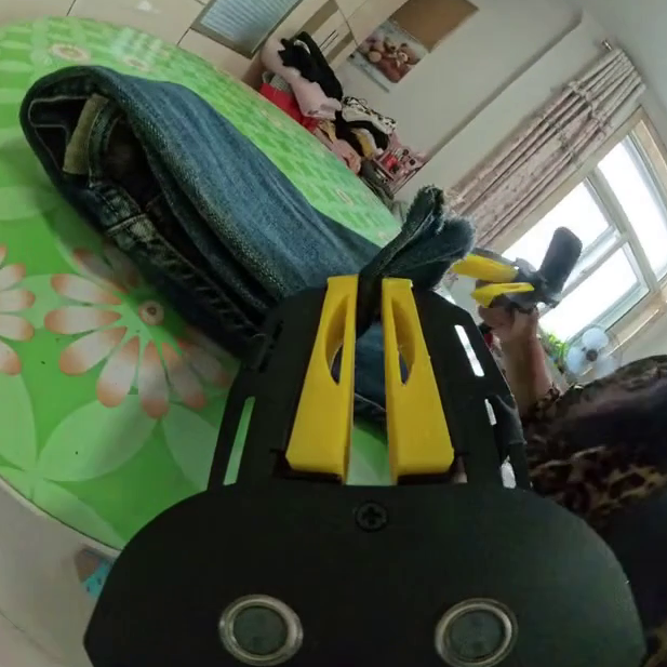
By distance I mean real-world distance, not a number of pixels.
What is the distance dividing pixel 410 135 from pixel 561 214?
1.92 m

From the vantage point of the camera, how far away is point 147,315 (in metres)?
0.19

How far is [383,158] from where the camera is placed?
8.038 feet

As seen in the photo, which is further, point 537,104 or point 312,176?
point 537,104

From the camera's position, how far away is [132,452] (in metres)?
0.14

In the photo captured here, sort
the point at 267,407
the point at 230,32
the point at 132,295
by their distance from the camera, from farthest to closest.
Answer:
the point at 230,32 > the point at 132,295 > the point at 267,407

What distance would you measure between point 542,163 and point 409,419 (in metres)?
3.02

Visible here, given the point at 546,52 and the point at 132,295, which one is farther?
the point at 546,52

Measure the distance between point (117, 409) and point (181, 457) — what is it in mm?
44

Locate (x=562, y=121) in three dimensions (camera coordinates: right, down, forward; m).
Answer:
(2.001, -1.770, 1.710)

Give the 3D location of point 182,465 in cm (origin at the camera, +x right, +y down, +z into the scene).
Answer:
(-8.5, 7.7, 15.5)

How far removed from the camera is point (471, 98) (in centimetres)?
199.8

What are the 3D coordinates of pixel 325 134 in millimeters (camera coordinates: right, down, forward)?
(-78, -1444, 1910)

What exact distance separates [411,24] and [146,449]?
3.38 metres

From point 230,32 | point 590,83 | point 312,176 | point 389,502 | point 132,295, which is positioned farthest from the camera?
point 590,83

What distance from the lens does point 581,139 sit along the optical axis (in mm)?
1710

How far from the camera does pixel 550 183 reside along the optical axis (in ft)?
6.73

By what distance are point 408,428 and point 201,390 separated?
0.525 feet

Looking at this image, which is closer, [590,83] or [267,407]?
[267,407]

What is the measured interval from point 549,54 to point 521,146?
1.03 m

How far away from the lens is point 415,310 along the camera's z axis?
0.333 feet

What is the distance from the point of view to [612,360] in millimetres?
2415

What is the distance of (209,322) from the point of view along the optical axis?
22.0cm
